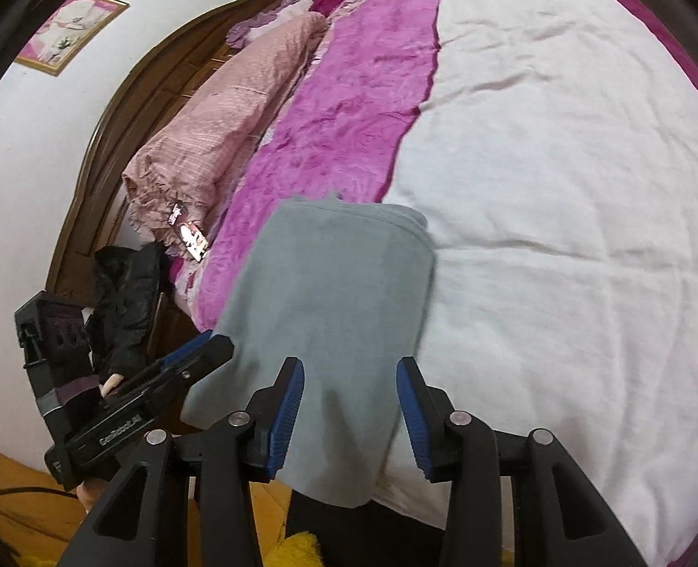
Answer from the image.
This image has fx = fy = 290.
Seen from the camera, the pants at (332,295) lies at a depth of 0.168 meters.
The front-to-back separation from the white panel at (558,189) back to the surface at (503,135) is 0.036 meters.
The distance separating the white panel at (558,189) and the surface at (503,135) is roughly 0.063 meters.
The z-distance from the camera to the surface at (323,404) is 0.148 meters.
